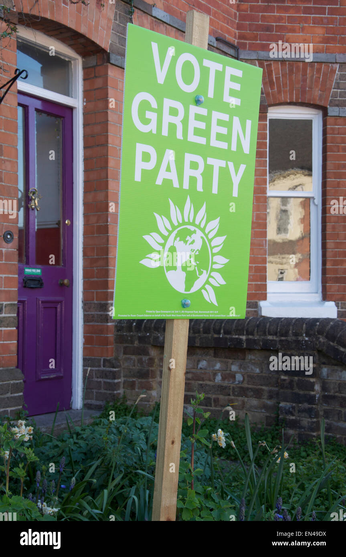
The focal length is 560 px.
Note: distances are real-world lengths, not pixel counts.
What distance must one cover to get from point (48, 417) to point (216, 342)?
160 centimetres

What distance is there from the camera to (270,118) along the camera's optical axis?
7.03 metres

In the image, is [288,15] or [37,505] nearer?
[37,505]

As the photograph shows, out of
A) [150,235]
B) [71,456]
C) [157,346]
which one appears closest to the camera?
[150,235]

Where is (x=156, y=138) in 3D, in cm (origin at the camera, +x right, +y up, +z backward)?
(-6, 56, -224)

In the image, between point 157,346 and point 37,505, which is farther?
point 157,346

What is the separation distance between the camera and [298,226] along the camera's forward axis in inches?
279

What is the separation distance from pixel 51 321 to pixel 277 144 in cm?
373

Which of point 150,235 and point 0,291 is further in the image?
point 0,291

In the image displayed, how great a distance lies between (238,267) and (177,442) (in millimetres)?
817

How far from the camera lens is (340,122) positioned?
687cm

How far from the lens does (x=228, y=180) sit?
8.25ft

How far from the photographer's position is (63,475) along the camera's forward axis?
3178 mm

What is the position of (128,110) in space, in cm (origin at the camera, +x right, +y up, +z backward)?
(-17, 64, -215)

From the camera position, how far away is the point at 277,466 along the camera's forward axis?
3891 mm

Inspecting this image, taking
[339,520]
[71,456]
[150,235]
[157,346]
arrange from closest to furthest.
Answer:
[150,235]
[339,520]
[71,456]
[157,346]

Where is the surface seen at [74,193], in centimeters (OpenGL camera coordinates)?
(-95, 82, -542)

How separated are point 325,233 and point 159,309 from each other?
16.5ft

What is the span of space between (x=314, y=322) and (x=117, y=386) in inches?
75.9

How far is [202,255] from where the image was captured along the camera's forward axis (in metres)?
2.40

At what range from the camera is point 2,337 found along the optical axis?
4.27 m

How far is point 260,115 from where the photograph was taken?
6.87 m

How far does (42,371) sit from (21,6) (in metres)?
3.01
